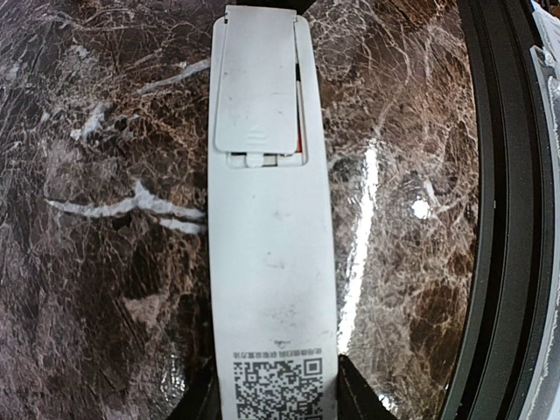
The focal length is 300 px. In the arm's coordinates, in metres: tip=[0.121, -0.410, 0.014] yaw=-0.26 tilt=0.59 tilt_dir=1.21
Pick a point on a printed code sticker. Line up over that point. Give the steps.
Printed code sticker: pixel (278, 389)
Going straight down, the gripper lands at: (279, 370)
Error right in the picture ≈ -0.002 m
Error up in the picture ≈ 0.000 m
Picture right, in the arm's axes = (cos(yaw), sin(yaw)) = (cos(-0.26), sin(-0.26)) = (0.966, -0.257)
Picture up, in the arm's axes = (-sin(yaw), cos(yaw)) = (0.257, 0.966)
Move = error right × picture right + error up × picture up = -0.002 × (0.966, -0.257) + 0.000 × (0.257, 0.966) = (-0.002, 0.001) m
New position = tip + move = (0.121, -0.410) + (-0.002, 0.001) = (0.119, -0.409) m
Length of the move = √((-0.002)² + 0.001²) = 0.002 m
Lined up already (within 0.02 m)? 0.002 < 0.02, so yes
